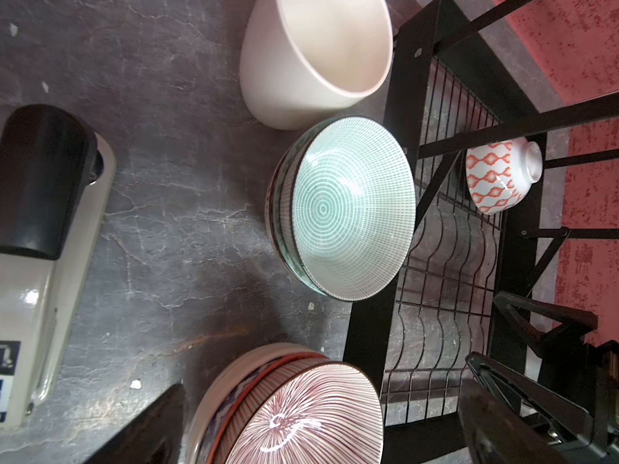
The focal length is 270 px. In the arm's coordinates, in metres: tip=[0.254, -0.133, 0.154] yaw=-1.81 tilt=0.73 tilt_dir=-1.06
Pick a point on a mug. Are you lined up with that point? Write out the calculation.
Mug: at (284, 79)
Where the gripper would land if lowered straight down: (217, 311)
Gap right in the image ~ 0.018 m
Gap up in the image ~ 0.139 m
Image right, in the arm's axes = (cos(yaw), sin(yaw)) = (cos(-1.81), sin(-1.81)) = (-0.237, -0.972)
Image up, in the arm's axes = (-sin(yaw), cos(yaw)) = (0.972, -0.237)
Move = gap right * image right + gap up * image up = 0.018 * (-0.237, -0.972) + 0.139 * (0.972, -0.237) = (0.131, -0.050) m
New position = tip + move = (0.254, -0.133) + (0.131, -0.050) = (0.385, -0.183) m
Length of the move = sqrt(0.131**2 + (-0.050)**2) = 0.140 m
Lined up (within 0.02 m)? 0.140 >= 0.02, so no
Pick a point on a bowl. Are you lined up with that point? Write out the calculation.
Bowl: at (311, 437)
Where the gripper would land if lowered straight down: (217, 311)
Gap right in the image ~ 0.053 m
Gap up in the image ~ -0.083 m
Image right, in the arm's axes = (cos(yaw), sin(yaw)) = (cos(-1.81), sin(-1.81)) = (-0.237, -0.972)
Image up, in the arm's axes = (-sin(yaw), cos(yaw)) = (0.972, -0.237)
Move = gap right * image right + gap up * image up = 0.053 * (-0.237, -0.972) + (-0.083) * (0.972, -0.237) = (-0.093, -0.032) m
New position = tip + move = (0.254, -0.133) + (-0.093, -0.032) = (0.161, -0.165) m
Length of the move = sqrt((-0.093)**2 + (-0.032)**2) = 0.098 m
Lined up (within 0.02 m)? 0.098 >= 0.02, so no
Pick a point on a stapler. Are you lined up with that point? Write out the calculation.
Stapler: at (55, 162)
Where the gripper would land if lowered straight down: (217, 311)
Gap right in the image ~ -0.083 m
Gap up in the image ~ 0.085 m
Image right, in the arm's axes = (cos(yaw), sin(yaw)) = (cos(-1.81), sin(-1.81)) = (-0.237, -0.972)
Image up, in the arm's axes = (-sin(yaw), cos(yaw)) = (0.972, -0.237)
Move = gap right * image right + gap up * image up = -0.083 * (-0.237, -0.972) + 0.085 * (0.972, -0.237) = (0.102, 0.061) m
New position = tip + move = (0.254, -0.133) + (0.102, 0.061) = (0.356, -0.072) m
Length of the move = sqrt(0.102**2 + 0.061**2) = 0.119 m
Lined up (within 0.02 m)? 0.119 >= 0.02, so no
